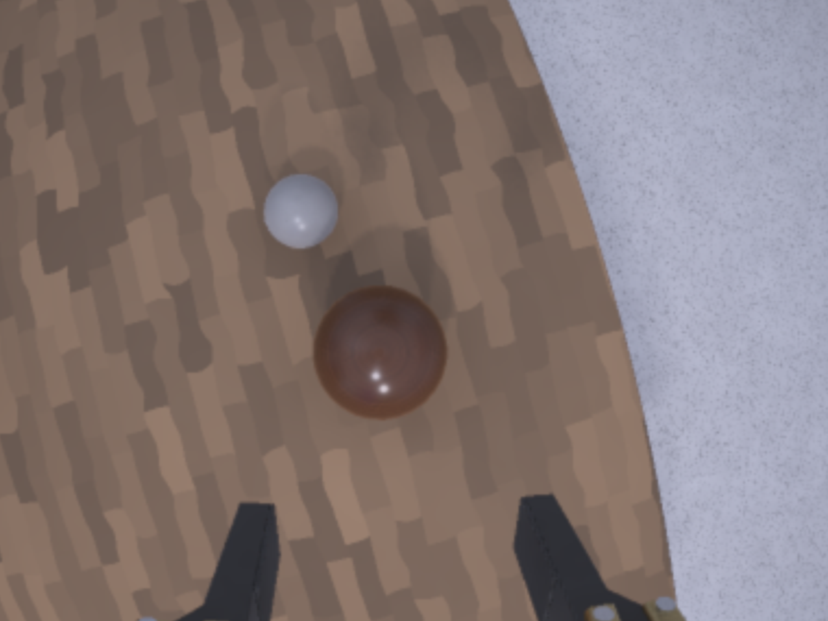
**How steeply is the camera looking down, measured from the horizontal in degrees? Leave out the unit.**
85

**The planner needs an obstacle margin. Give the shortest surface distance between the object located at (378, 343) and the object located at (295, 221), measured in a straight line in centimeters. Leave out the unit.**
3.7

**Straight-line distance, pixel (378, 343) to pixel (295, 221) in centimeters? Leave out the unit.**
8.6

